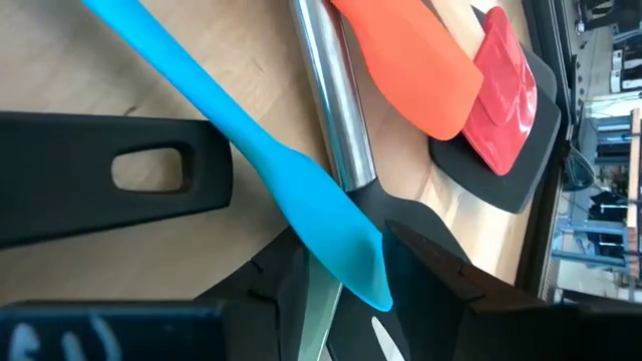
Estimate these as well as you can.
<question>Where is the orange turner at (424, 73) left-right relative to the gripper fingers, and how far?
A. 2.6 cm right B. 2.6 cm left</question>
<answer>A. 2.6 cm right</answer>
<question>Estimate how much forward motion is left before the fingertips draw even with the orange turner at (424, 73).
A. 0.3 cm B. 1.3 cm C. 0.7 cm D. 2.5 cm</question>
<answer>D. 2.5 cm</answer>
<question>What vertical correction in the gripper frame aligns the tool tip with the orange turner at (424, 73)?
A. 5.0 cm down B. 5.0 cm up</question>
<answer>B. 5.0 cm up</answer>
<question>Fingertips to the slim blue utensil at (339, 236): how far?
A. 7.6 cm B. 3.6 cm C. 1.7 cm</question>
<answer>C. 1.7 cm</answer>
